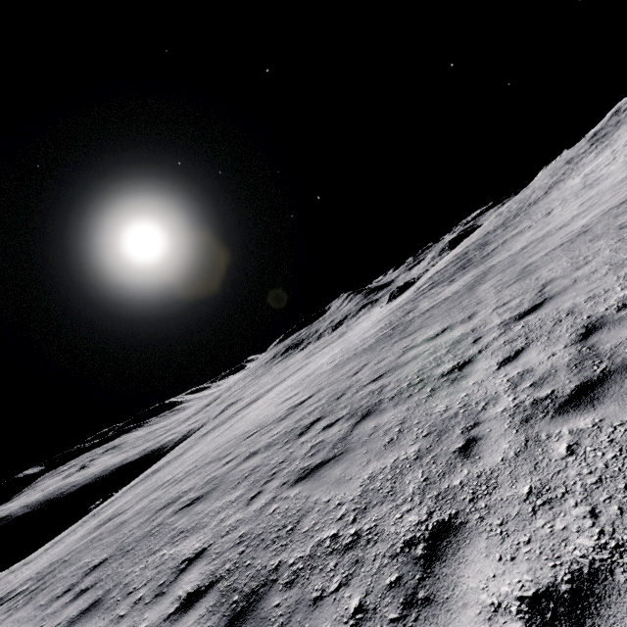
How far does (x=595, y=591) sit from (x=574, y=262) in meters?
9.05

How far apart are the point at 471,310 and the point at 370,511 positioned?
8.63m

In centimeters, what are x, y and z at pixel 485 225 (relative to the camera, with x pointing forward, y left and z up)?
(5609, -3076, 1569)

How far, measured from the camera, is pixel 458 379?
5.84 meters

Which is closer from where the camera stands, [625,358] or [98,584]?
[625,358]

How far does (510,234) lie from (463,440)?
28.9 m

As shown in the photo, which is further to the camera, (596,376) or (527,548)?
(596,376)

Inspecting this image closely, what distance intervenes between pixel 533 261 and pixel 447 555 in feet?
40.8

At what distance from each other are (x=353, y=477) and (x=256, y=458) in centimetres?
451

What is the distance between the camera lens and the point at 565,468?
106 inches

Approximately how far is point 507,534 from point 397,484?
1.54 m

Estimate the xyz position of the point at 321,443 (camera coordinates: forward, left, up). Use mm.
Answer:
(6652, -177, -2754)

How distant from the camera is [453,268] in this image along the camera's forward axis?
29.4m

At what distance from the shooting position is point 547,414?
11.4ft

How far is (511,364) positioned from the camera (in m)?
5.12

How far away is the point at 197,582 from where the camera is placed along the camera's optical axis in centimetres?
427

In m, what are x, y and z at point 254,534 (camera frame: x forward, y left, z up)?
(4.64, 0.88, -3.27)

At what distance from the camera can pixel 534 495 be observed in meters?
2.64

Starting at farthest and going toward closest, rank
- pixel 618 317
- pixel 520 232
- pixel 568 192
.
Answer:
pixel 568 192 > pixel 520 232 > pixel 618 317

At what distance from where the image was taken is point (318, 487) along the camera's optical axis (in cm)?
490

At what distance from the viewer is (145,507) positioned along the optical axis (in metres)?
10.0

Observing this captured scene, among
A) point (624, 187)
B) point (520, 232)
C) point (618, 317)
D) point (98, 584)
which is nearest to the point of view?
point (618, 317)
